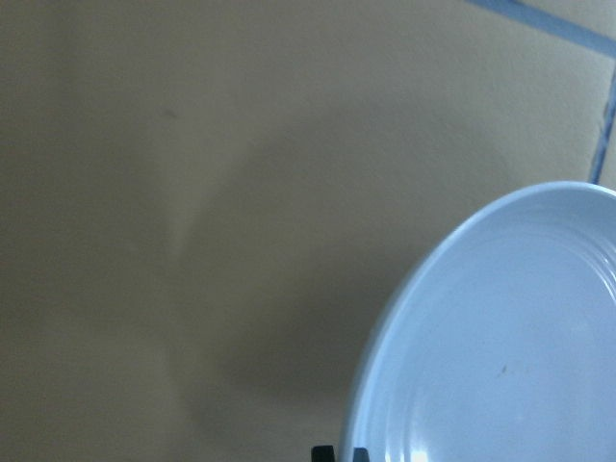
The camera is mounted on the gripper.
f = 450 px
- farther from camera (the point at (131, 366) vs the point at (591, 108)): The point at (591, 108).
- farther from camera (the point at (372, 229) vs the point at (493, 238)): The point at (372, 229).
- d(the point at (591, 108), the point at (131, 366)): 27.3 cm.
- 3D dist the point at (563, 269) to the point at (372, 229): 8.5 cm.
